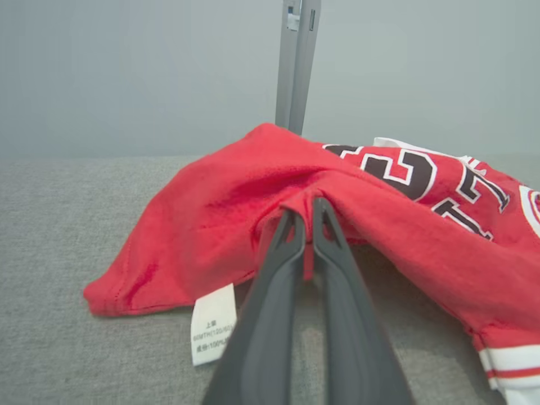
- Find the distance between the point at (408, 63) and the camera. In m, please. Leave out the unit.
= 0.553
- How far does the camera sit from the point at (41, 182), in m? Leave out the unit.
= 0.242
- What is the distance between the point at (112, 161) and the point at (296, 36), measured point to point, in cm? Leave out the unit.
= 40.0
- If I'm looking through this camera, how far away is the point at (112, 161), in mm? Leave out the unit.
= 276
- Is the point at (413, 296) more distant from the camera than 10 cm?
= yes
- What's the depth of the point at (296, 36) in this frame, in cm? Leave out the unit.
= 49.8
